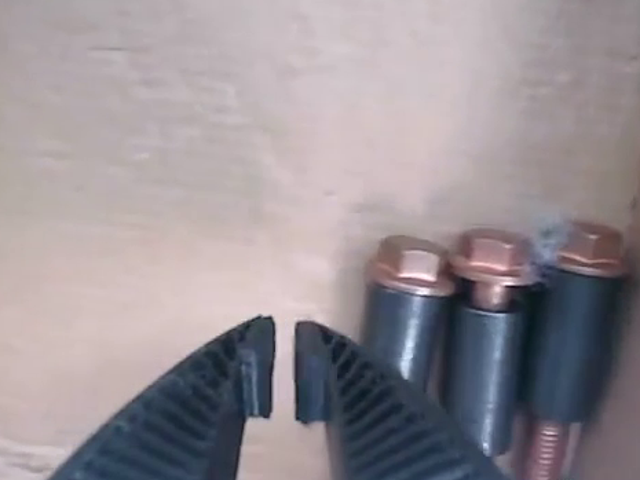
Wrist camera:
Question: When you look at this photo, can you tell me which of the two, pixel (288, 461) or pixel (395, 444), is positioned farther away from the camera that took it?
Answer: pixel (288, 461)

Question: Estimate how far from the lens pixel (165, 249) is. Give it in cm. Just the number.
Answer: 16.8

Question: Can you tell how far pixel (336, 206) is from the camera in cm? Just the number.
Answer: 16.1

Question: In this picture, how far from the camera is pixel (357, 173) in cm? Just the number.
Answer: 15.9

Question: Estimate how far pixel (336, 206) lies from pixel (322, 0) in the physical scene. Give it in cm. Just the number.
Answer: 5.2

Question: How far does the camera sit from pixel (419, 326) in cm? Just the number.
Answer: 14.8

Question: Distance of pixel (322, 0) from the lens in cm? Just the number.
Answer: 15.4

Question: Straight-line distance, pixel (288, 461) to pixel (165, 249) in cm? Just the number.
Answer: 6.6

